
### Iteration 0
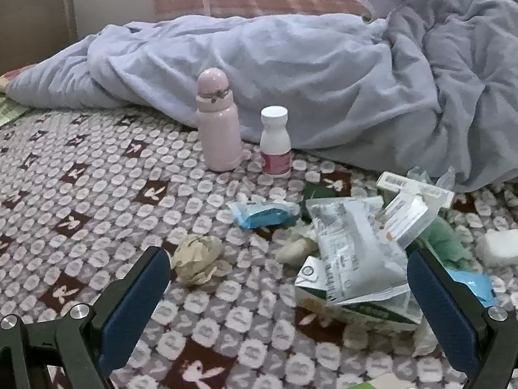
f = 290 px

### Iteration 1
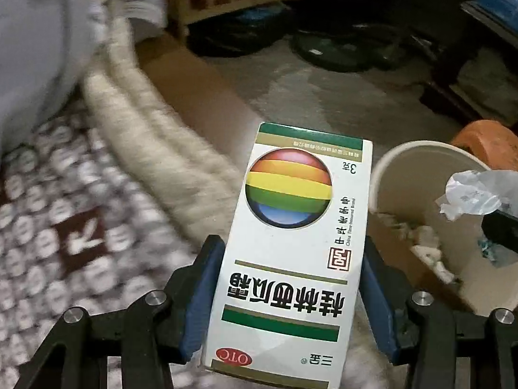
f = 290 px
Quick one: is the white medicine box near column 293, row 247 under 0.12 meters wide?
Yep
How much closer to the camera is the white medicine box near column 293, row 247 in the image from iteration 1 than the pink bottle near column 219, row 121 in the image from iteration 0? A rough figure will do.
0.33 meters
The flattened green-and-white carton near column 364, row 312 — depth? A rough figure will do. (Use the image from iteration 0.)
About 0.22 meters
